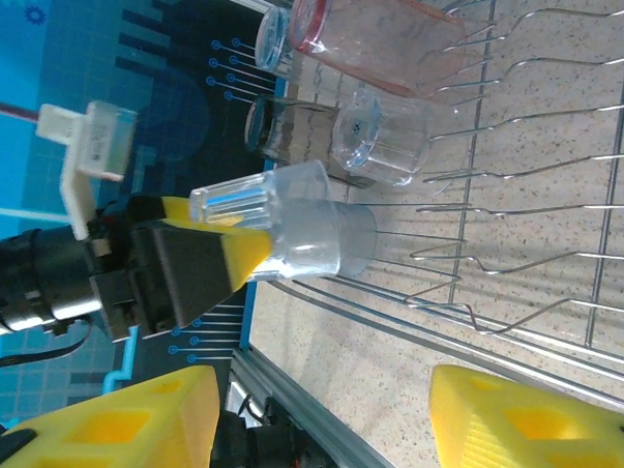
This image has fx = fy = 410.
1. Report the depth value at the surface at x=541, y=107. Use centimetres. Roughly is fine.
31 cm
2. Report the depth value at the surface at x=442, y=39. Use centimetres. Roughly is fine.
37 cm
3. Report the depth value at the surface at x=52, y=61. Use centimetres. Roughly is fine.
68 cm
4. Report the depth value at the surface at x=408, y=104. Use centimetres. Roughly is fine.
34 cm
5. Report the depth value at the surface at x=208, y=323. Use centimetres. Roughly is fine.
83 cm
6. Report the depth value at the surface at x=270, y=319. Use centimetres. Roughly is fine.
72 cm
